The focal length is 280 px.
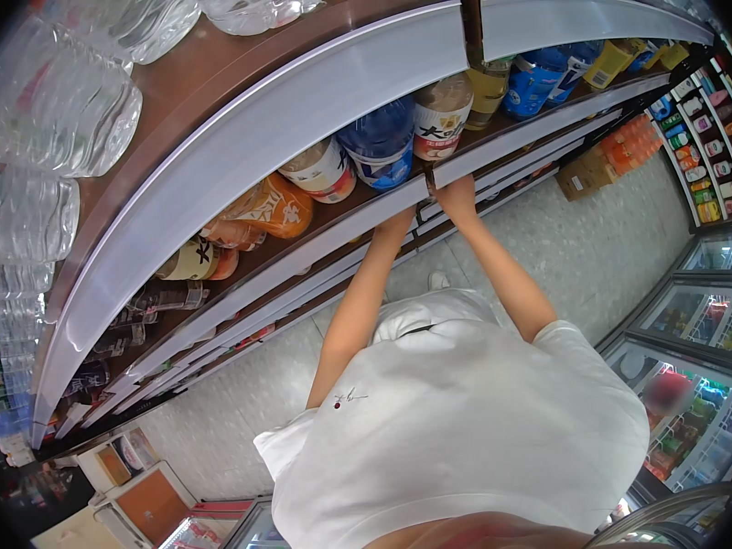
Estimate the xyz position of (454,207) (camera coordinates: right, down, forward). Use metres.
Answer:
(0.140, -0.105, 0.422)

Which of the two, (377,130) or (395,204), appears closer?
(377,130)

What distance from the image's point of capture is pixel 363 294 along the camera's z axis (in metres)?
0.432

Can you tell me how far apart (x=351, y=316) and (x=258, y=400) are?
140.2 cm

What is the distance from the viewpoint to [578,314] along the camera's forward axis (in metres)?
1.218

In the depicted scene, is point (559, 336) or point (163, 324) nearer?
point (559, 336)

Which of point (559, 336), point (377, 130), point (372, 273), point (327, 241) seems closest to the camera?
point (377, 130)

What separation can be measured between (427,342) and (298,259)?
216 mm

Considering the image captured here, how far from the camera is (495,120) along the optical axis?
316mm

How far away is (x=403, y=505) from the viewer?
0.525 ft

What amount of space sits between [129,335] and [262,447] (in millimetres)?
316

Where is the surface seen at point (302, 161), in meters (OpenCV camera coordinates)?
(-0.056, -0.100, 0.231)

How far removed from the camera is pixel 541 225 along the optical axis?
1247mm

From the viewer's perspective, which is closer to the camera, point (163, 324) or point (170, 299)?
point (170, 299)

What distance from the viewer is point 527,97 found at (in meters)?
0.262

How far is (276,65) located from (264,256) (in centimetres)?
32.1

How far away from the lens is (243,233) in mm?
318

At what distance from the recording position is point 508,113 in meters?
0.311

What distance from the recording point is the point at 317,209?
358mm

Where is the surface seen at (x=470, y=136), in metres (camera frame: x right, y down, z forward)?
(0.136, -0.180, 0.319)

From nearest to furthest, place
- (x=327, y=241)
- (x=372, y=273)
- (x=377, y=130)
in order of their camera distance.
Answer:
1. (x=377, y=130)
2. (x=327, y=241)
3. (x=372, y=273)

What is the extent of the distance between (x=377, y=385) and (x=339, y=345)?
0.431ft

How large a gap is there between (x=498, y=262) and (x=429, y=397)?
0.238 meters
